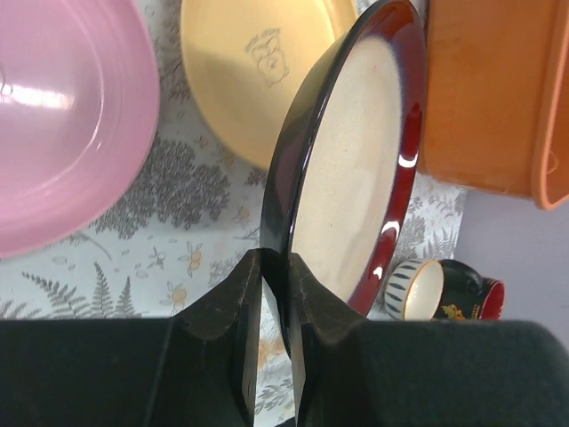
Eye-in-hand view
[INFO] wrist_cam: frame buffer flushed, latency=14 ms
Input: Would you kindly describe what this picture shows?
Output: A dark gripper holds a cream dish with a dark red rim above a patterned cloth, with a pink dish, a pale yellow dish, an orange container and some cups around it.
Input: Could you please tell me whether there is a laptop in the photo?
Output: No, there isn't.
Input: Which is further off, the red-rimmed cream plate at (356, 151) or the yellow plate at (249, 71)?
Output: the yellow plate
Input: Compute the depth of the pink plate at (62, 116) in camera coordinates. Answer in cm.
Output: ~22 cm
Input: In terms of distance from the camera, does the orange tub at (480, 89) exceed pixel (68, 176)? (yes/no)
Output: yes
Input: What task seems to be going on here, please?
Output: Picking up or moving a dish
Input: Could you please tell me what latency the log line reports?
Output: The log line reports a latency of 14 ms.
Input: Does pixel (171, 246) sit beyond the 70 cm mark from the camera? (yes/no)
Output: no
